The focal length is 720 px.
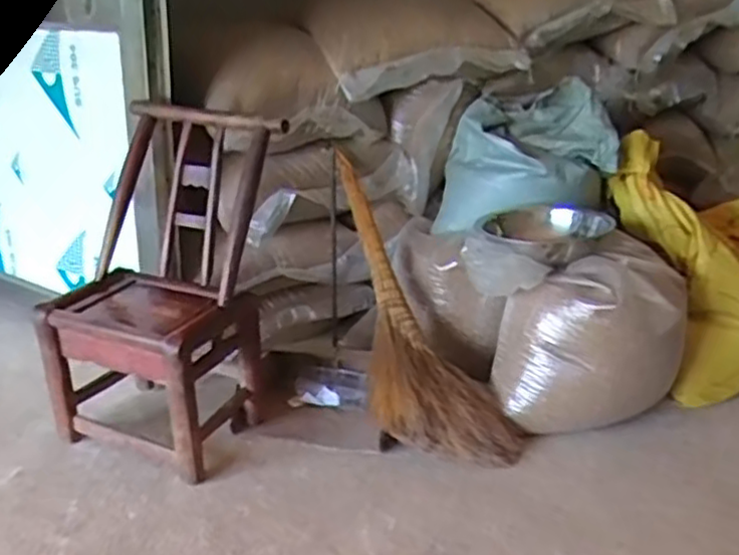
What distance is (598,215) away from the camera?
5.178ft

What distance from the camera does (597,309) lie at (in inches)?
54.27

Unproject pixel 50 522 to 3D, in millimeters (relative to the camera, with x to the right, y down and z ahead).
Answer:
(-558, 428, 1263)

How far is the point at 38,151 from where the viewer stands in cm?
178.7

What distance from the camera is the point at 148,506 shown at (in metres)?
1.281

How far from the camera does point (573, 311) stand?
4.594 ft

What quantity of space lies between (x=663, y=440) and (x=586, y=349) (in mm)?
282

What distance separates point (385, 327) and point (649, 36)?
1037mm

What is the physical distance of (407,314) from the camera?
5.100ft

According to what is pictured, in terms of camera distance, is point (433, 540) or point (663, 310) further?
point (663, 310)

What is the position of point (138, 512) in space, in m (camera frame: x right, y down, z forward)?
(-0.406, 0.411, 1.265)

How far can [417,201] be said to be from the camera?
1.857 m

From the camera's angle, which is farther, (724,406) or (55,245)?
(55,245)

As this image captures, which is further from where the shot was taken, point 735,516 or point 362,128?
point 362,128

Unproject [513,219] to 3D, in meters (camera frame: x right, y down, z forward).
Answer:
(0.334, -0.134, 1.673)

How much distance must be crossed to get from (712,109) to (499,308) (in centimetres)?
122.2

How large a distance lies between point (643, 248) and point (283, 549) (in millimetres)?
1023

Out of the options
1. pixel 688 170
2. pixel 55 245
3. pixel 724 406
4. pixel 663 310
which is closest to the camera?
pixel 663 310

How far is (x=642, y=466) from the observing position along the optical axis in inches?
56.27

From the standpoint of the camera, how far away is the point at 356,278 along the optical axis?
1.855m

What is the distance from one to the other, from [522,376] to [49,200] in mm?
1258

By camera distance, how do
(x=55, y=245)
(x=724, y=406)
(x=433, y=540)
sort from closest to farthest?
(x=433, y=540)
(x=724, y=406)
(x=55, y=245)

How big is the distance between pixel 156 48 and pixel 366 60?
49.0 cm
